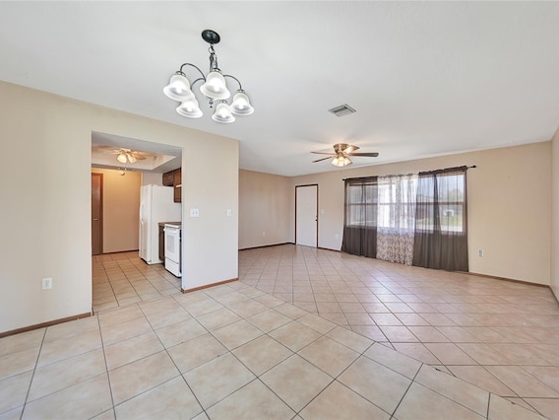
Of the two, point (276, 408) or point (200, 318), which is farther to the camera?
point (200, 318)

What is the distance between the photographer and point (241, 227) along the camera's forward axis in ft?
21.1

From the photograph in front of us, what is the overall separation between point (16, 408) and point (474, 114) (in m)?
4.69

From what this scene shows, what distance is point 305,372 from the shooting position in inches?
65.0

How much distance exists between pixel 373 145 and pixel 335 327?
9.81 ft

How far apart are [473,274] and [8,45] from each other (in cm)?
653

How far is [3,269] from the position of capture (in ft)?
6.98

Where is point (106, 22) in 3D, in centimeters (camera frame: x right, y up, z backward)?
(-106, 116, -139)

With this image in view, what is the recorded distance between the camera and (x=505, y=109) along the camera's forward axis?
2357 mm

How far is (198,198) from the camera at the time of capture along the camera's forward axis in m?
3.28

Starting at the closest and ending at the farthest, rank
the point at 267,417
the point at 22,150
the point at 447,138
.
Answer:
1. the point at 267,417
2. the point at 22,150
3. the point at 447,138

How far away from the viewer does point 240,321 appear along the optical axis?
7.84 feet

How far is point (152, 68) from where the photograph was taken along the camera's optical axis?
1.83 meters

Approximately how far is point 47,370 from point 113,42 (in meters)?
2.45

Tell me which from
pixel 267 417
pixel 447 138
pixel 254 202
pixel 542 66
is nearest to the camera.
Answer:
pixel 267 417

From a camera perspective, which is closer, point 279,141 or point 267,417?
point 267,417

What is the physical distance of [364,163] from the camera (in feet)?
16.9

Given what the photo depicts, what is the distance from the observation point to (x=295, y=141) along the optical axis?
3.63 metres

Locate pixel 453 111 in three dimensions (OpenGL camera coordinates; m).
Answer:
(1.99, 1.12, -2.43)

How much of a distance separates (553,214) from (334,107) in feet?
12.2

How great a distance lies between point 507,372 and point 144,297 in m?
3.86

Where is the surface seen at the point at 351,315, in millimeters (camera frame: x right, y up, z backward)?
(854, -1229, -2536)
